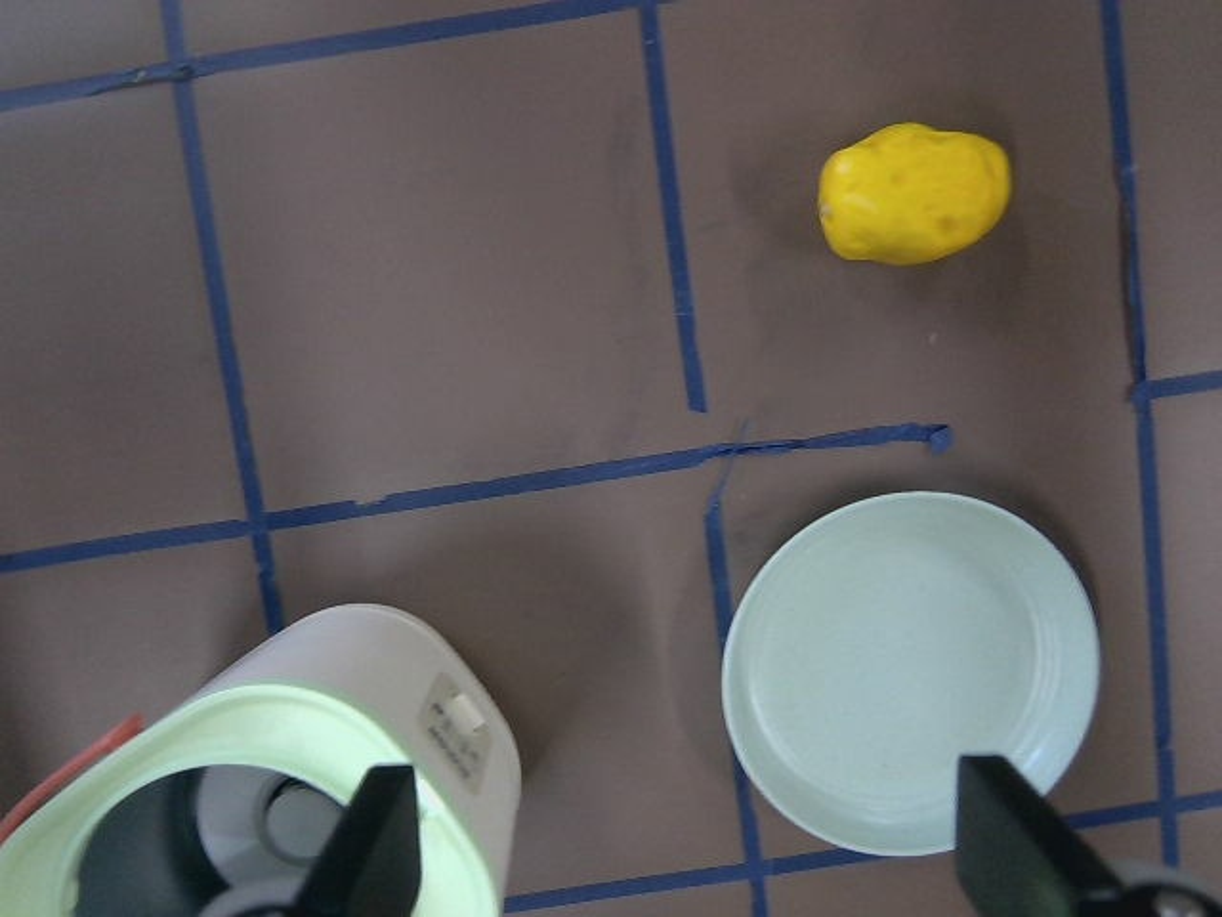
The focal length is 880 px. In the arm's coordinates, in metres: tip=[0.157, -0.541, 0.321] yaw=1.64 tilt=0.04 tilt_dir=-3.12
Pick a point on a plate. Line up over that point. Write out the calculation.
Plate: at (913, 635)
Going straight down, the gripper lands at: (639, 537)
Gap right in the image: about 0.147 m
Gap up in the image: about -0.055 m
Image right, in the arm's axes = (cos(yaw), sin(yaw)) = (cos(1.64), sin(1.64)) = (-0.069, 0.998)
Image up, in the arm's axes = (-sin(yaw), cos(yaw)) = (-0.998, -0.069)
Move = gap right * image right + gap up * image up = 0.147 * (-0.069, 0.998) + (-0.055) * (-0.998, -0.069) = (0.045, 0.151) m
Target = tip + move = (0.157, -0.541) + (0.045, 0.151) = (0.202, -0.390) m
Length of the move = sqrt(0.045^2 + 0.151^2) = 0.158 m
Already lined up (within 0.02 m)? 0.158 >= 0.02, so no
